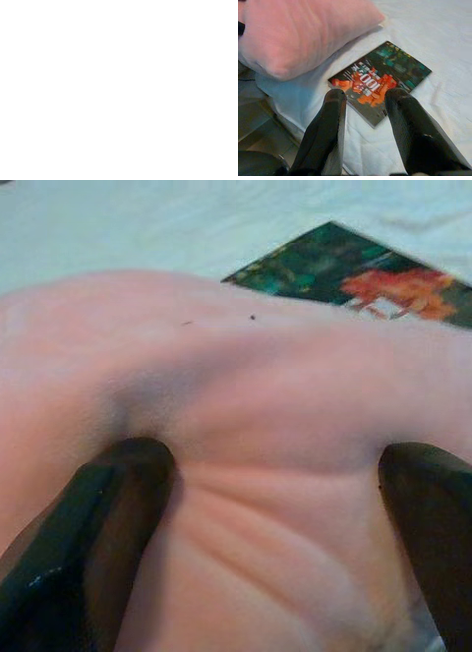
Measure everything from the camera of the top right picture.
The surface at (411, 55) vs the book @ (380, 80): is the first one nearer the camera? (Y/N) N
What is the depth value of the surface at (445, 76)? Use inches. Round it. 14
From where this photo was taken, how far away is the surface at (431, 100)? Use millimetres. 306
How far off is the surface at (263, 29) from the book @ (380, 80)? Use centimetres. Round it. 23
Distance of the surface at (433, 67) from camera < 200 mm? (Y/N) N
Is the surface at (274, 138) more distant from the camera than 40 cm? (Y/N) Y
